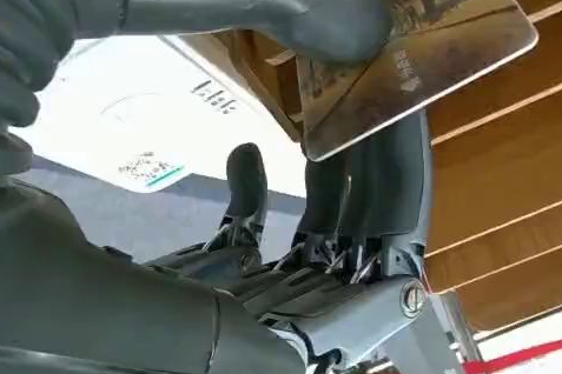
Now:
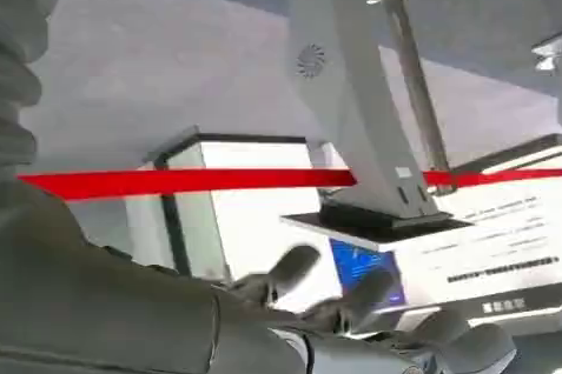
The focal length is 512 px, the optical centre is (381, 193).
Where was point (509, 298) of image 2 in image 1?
out of view
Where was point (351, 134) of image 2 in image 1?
[402, 341]
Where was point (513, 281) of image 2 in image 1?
out of view
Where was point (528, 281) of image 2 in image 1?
out of view
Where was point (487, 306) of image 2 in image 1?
out of view
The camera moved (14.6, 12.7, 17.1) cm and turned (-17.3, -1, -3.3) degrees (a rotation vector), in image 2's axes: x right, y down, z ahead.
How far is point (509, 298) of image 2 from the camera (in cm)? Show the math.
In image 1: out of view, so can't triangulate
Depth by eye ≈ 764.4 cm
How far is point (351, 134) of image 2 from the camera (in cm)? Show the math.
In image 1: (402, 341)
Lens distortion: small
Corrected for the turn = (402, 341) rotated by (17.3, 1, 3.3) degrees = (406, 184)
Disparity in x = 406 - 351 = 55 px
Pixels from centre = 406 - 381 = 25 px
Depth = (focal length × move right - pixels from centre × move ahead) / disparity = (512 × 14.6 - 25 × 17.1) / 55 = (7475.2 - 427.5) / 55 = 7047.7 / 55 = 128.1 cm
